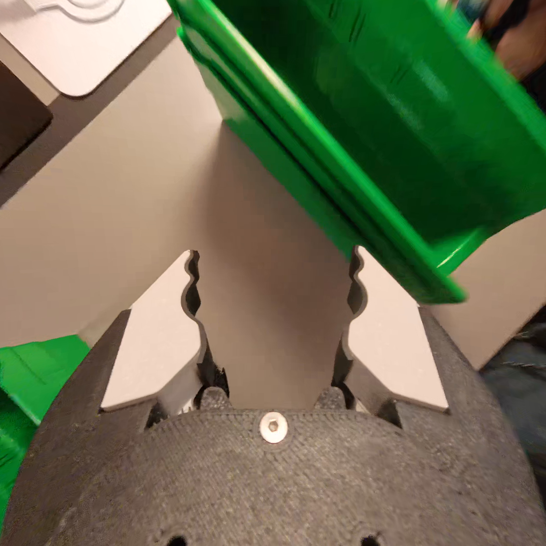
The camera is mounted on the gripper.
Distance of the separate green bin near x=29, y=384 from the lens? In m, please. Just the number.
0.19
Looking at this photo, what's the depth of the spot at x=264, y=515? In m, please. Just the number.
0.04
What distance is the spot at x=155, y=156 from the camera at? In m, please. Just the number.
0.28
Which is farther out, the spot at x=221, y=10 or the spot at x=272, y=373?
spot at x=272, y=373
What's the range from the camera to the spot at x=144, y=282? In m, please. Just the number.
0.28
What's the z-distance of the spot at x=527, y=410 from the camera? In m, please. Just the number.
0.30
